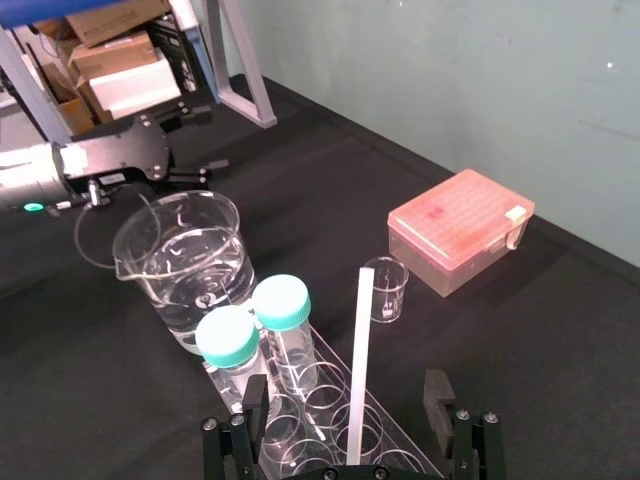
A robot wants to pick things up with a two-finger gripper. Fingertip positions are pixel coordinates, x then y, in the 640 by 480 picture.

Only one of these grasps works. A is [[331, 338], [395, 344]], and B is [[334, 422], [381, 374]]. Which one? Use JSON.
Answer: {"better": "A", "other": "finger_hits_object"}

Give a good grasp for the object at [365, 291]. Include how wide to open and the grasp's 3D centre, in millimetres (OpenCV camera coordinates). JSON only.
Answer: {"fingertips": [[324, 393], [394, 401]], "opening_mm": 33, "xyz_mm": [17, 72, 188]}

